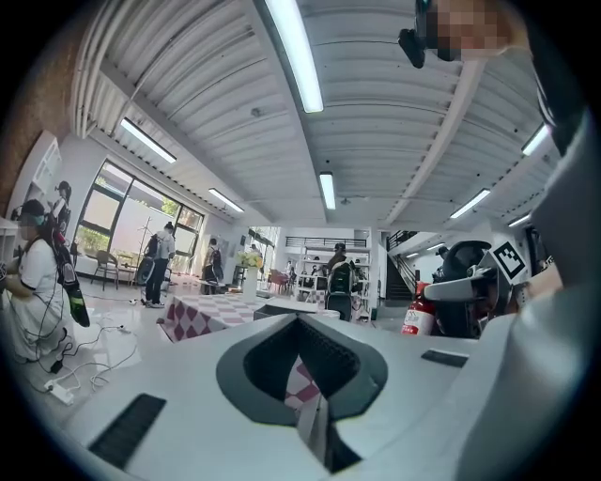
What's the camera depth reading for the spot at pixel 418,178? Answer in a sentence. The camera is 207 cm from the spot at pixel 418,178.
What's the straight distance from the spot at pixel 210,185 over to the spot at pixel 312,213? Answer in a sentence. I'd say 313 cm.
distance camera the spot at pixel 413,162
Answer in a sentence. The spot at pixel 413,162 sits about 191 cm away.
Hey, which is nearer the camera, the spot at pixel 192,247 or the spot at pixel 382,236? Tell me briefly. the spot at pixel 192,247
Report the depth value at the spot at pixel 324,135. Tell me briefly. Somewhere near 181 cm.
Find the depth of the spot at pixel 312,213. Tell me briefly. 450 cm.
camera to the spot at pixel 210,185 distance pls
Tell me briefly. About 340 cm.
